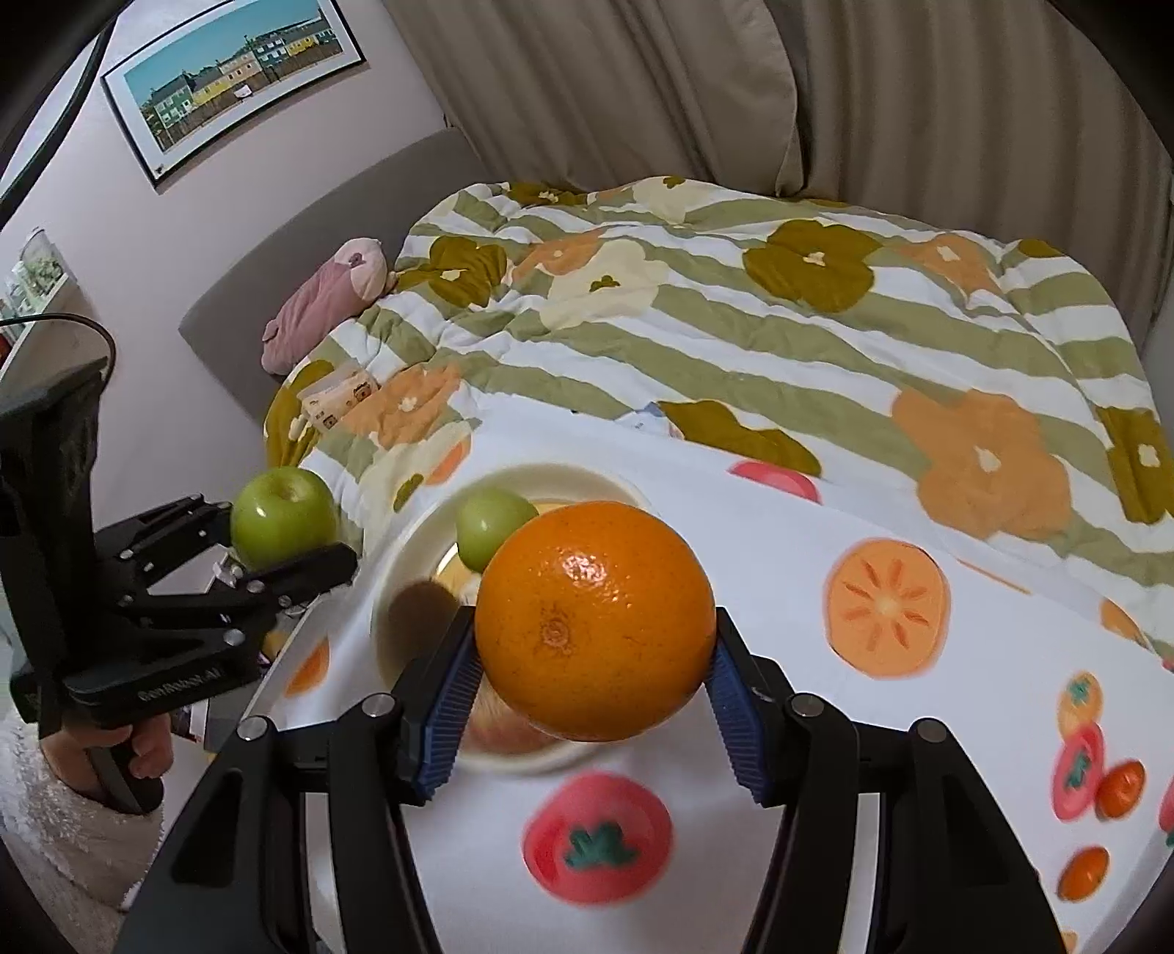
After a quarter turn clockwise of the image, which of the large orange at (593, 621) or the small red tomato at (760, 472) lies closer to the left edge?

the large orange

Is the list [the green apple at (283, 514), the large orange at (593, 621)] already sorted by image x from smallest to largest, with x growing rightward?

yes

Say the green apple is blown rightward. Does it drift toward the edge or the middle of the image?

the middle

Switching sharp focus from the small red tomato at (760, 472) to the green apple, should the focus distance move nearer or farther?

nearer

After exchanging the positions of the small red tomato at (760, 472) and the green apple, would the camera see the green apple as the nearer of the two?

no

